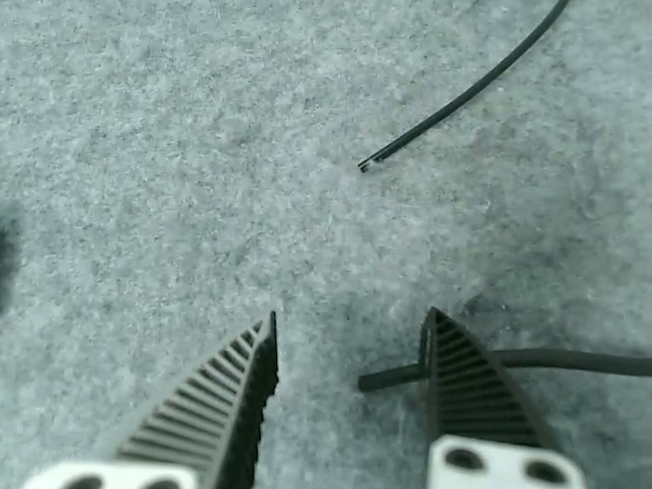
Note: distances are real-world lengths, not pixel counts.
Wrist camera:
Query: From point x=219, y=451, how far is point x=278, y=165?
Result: around 134 mm
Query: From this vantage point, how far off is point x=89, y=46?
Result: around 238 mm
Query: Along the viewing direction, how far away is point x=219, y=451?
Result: around 79 mm
